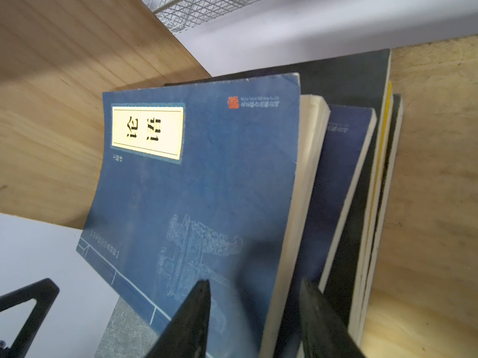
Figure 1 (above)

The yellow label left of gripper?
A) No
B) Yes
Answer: B
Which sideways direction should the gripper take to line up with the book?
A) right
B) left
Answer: B
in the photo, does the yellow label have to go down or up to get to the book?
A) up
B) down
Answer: B
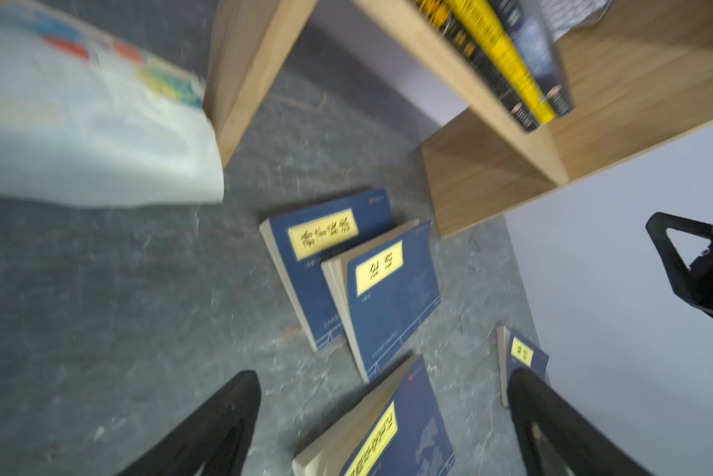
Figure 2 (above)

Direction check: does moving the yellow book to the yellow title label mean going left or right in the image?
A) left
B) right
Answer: A
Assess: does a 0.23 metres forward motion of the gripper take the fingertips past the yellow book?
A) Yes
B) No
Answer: A
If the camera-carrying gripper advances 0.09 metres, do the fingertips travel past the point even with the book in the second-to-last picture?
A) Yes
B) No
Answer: A
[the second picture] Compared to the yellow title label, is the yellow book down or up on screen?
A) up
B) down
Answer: A
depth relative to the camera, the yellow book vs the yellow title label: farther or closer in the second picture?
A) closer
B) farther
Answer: A
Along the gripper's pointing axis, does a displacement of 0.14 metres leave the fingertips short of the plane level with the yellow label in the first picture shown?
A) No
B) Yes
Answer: A
